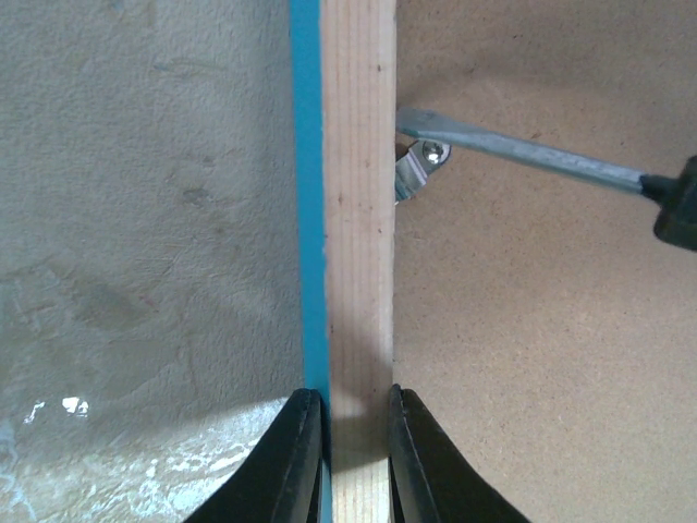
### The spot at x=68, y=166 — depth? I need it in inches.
Roughly 3.1 in

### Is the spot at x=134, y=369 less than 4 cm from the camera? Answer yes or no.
No

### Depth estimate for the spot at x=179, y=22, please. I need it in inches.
Roughly 3.1 in

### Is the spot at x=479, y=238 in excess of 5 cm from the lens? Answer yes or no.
Yes

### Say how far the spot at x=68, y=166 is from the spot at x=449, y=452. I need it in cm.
Roughly 8.3 cm

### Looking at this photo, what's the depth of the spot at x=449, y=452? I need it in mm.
Roughly 64 mm

